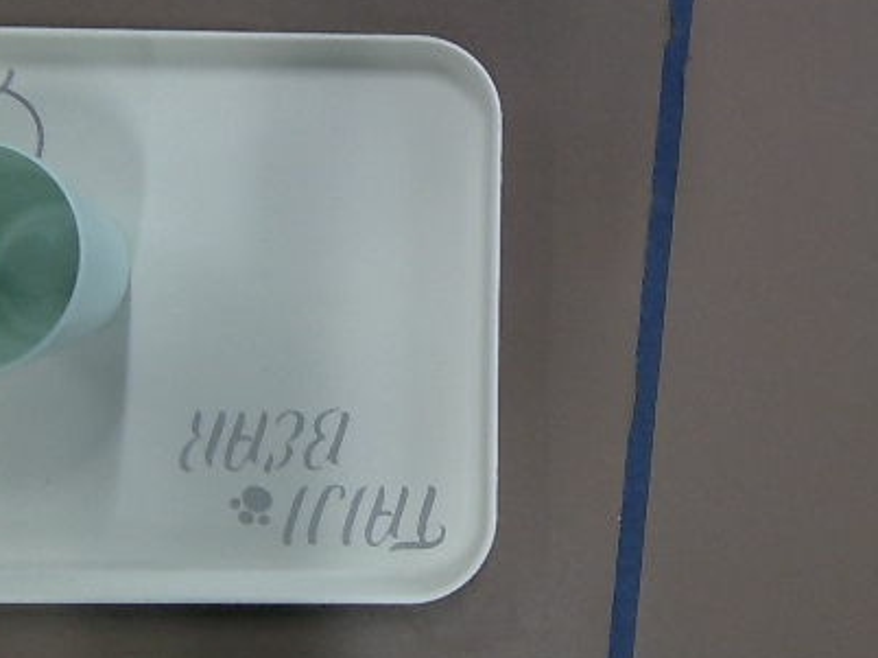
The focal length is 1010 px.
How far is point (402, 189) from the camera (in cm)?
40.7
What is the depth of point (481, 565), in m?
0.402
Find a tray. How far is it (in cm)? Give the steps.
Pixel: (274, 436)
Edge pixels: (128, 603), (134, 32)
Size in the image = √((134 - 128)² + (603 - 32)²) = 571 px
Real size ≈ 22.4 cm
Depth = focal length · real size / size in the image = 1010 · 22.4 / 571 = 39.6 cm
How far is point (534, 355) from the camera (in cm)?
40.7
